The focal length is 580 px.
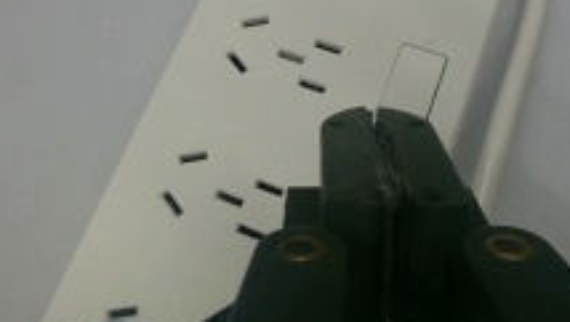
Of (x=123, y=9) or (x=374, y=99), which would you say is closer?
(x=374, y=99)

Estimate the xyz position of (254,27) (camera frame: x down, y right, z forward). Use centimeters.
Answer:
(-3.9, -0.9, 16.8)

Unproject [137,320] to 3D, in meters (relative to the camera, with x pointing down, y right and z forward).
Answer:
(0.040, -0.037, 0.151)

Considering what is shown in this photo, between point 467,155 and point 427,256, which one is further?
point 467,155

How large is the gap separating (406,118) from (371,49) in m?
0.07

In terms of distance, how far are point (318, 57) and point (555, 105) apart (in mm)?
76

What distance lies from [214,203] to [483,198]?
71 mm

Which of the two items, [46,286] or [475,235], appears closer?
[475,235]

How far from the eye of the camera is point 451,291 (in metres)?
0.07

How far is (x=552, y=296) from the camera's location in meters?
0.06

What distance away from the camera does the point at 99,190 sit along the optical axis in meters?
0.19

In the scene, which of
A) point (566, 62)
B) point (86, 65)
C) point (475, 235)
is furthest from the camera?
point (86, 65)

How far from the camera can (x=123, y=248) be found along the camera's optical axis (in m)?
0.16

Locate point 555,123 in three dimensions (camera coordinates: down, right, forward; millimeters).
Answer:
(-11, 83, 171)

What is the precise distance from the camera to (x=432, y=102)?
155mm

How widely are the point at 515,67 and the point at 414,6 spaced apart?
0.118 ft

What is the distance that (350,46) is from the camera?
162 millimetres

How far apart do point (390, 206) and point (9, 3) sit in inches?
7.37

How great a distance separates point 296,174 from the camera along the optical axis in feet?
0.51

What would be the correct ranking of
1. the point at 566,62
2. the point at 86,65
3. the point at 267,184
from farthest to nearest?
1. the point at 86,65
2. the point at 566,62
3. the point at 267,184

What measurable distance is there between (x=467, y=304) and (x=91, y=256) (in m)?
0.11

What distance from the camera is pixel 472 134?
170mm

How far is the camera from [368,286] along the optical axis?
0.263 feet
